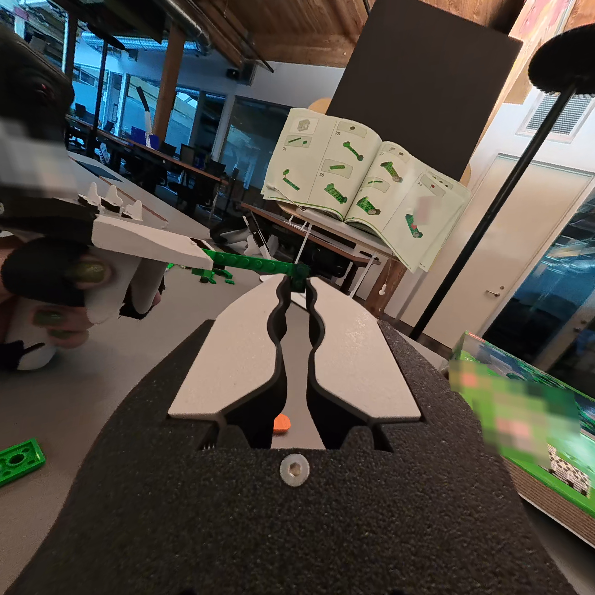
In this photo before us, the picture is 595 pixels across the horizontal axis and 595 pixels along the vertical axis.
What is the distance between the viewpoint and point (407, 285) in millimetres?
3603

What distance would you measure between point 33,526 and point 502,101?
3031 mm

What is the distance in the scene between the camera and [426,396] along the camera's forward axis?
68 mm

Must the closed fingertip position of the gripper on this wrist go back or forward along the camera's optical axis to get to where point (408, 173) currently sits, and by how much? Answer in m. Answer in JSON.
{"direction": "forward", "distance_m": 0.314}

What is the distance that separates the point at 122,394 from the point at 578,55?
1.87m

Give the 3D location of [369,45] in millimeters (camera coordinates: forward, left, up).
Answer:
(475, -138, 480)

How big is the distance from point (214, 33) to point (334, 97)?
5.92m

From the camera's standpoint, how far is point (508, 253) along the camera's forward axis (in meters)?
3.02

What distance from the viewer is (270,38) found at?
4537mm

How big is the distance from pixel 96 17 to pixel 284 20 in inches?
150.32

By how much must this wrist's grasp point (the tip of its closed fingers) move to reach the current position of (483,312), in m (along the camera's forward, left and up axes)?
(3.055, -2.380, -0.198)

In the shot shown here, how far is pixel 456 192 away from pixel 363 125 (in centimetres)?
21.4

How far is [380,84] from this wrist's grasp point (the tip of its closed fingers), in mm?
538

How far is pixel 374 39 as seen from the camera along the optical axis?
47.4cm

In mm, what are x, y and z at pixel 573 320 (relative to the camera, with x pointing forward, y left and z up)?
(2813, -3109, -257)

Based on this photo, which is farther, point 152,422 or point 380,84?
point 380,84

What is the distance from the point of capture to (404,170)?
45.5 centimetres

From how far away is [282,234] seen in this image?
222.9cm

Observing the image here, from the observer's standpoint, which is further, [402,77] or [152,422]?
[402,77]

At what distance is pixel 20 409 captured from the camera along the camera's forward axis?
14.4cm

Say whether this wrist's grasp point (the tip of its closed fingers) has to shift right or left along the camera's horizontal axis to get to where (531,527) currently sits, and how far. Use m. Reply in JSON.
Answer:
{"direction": "right", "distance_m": 0.043}

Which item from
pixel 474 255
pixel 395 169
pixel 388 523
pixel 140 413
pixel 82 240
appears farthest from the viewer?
pixel 474 255

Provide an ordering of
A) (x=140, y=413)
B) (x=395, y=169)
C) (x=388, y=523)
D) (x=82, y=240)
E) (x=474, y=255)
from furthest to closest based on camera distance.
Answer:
(x=474, y=255)
(x=395, y=169)
(x=82, y=240)
(x=140, y=413)
(x=388, y=523)

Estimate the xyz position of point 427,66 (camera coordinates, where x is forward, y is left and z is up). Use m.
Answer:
(0.468, -0.243, 0.433)

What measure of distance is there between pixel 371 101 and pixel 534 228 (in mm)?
3557

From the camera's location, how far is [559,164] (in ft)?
8.81
